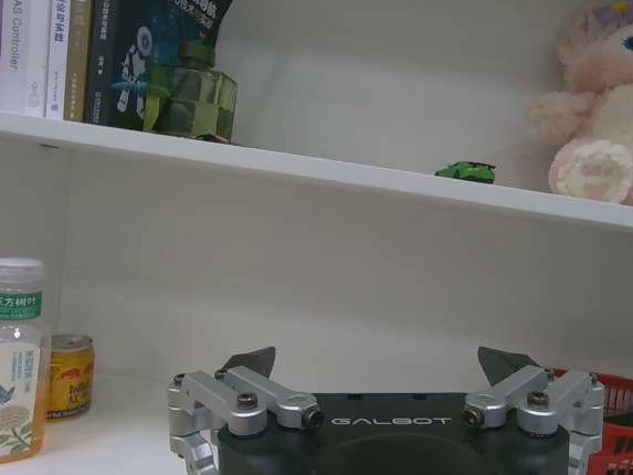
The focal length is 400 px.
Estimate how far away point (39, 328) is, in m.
0.389
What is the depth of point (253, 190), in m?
0.549
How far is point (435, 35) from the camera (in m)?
0.525
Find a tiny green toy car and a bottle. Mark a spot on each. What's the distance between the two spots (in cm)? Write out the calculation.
Tiny green toy car: at (467, 171), depth ≈ 36.9 cm
Bottle: at (25, 342), depth ≈ 37.5 cm
Gap across the image ≈ 44.6 cm
Depth gap = 37.5 − 36.9 = 0.6 cm
Distance = √(gap across the image² + depth gap²) = √(44.6² + 0.6²) = 44.6 cm
